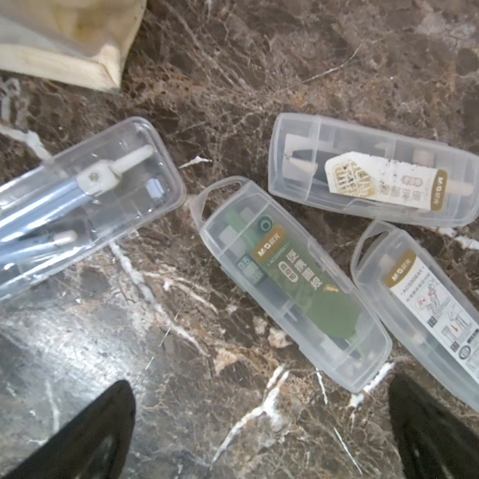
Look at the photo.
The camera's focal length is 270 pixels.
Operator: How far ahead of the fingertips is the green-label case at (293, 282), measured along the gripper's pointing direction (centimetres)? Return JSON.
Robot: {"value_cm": 5.7}
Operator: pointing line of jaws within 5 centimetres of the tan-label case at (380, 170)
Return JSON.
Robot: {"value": false}
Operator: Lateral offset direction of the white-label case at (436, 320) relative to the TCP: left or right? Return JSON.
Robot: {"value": "right"}
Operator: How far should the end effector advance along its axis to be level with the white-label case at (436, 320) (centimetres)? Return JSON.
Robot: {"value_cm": 5.9}
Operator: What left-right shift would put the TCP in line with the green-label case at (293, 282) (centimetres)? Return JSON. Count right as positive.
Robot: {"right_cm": 1.7}
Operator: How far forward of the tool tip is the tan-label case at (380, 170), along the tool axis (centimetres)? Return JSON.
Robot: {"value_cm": 8.4}
